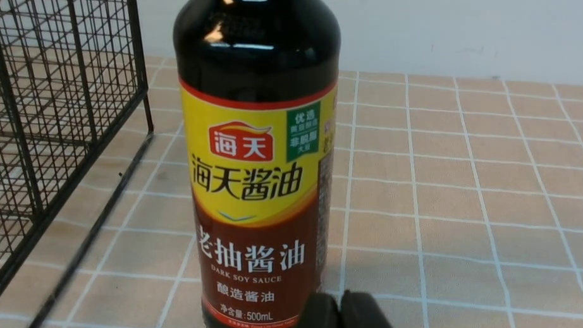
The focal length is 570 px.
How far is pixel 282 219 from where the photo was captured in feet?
0.78

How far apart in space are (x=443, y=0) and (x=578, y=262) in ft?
0.95

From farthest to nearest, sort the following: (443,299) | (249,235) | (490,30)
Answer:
(490,30), (443,299), (249,235)

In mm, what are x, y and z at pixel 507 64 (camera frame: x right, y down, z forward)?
(218, -101, 575)

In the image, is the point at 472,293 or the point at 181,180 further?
the point at 181,180

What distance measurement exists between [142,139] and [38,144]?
7.7 centimetres

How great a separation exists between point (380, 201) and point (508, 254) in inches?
3.72

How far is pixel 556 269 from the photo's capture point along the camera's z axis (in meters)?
0.35

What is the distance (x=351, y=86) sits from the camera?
1.853 feet

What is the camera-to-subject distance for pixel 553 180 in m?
0.44

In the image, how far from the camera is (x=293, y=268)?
10.17 inches

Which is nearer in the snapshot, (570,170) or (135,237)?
(135,237)

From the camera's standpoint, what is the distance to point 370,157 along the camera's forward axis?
18.13 inches

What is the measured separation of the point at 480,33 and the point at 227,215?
0.41 metres

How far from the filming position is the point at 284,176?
225 mm

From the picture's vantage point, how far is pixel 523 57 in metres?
0.57

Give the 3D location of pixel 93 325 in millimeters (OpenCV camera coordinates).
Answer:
(-106, 87, 312)

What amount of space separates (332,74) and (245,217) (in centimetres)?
6.8

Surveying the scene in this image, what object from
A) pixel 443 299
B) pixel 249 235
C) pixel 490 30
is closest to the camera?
pixel 249 235

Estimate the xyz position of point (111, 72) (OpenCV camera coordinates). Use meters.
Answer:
(-0.173, -0.088, 0.570)

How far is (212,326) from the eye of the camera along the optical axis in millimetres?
294

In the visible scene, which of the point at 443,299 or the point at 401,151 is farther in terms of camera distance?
the point at 401,151

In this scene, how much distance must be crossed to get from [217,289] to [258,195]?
67mm
